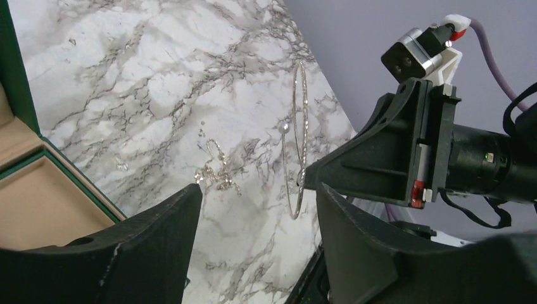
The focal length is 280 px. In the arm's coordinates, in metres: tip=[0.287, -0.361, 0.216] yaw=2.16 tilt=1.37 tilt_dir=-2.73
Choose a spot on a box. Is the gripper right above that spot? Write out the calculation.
Box: at (56, 209)
Where the gripper would land: (137, 233)
Error right in the picture ≈ -0.075 m
Error up in the picture ≈ 0.006 m
Picture right, in the arm's axes = (cos(yaw), sin(yaw)) = (cos(2.16), sin(2.16)) = (-0.556, 0.831)
Picture up, in the arm's axes = (-sin(yaw), cos(yaw)) = (-0.831, -0.556)
Move = error right × picture right + error up × picture up = -0.075 × (-0.556, 0.831) + 0.006 × (-0.831, -0.556) = (0.037, -0.066) m
Target = tip + move = (0.287, -0.361) + (0.037, -0.066) = (0.324, -0.427) m
Distance to move = √(0.037² + (-0.066)²) = 0.076 m
Lined up (within 0.02 m)? 0.076 ≥ 0.02, so no
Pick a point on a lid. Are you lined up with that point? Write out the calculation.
Lid: at (14, 80)
Where the gripper would land: (137, 233)
Error right in the picture ≈ -0.119 m
Error up in the picture ≈ 0.064 m
Picture right, in the arm's axes = (cos(yaw), sin(yaw)) = (cos(2.16), sin(2.16)) = (-0.556, 0.831)
Picture up, in the arm's axes = (-sin(yaw), cos(yaw)) = (-0.831, -0.556)
Move = error right × picture right + error up × picture up = -0.119 × (-0.556, 0.831) + 0.064 × (-0.831, -0.556) = (0.013, -0.134) m
Target = tip + move = (0.287, -0.361) + (0.013, -0.134) = (0.300, -0.495) m
Distance to move = √(0.013² + (-0.134)²) = 0.135 m
Lined up (within 0.02 m)? 0.135 ≥ 0.02, so no
